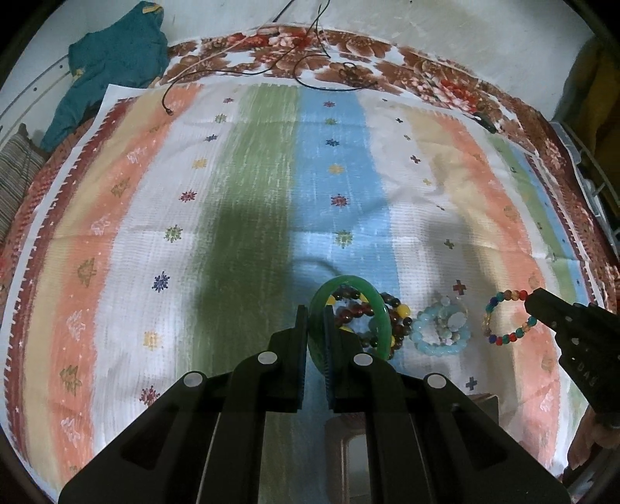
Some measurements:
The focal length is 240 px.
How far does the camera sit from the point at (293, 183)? Approximately 0.288 metres
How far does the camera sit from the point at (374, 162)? Approximately 0.326 metres
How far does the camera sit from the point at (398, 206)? Approximately 0.286 metres
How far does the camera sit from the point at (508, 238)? Approximately 0.297 metres
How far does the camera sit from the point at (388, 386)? Approximately 0.062 metres
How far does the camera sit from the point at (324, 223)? Approximately 0.265 metres
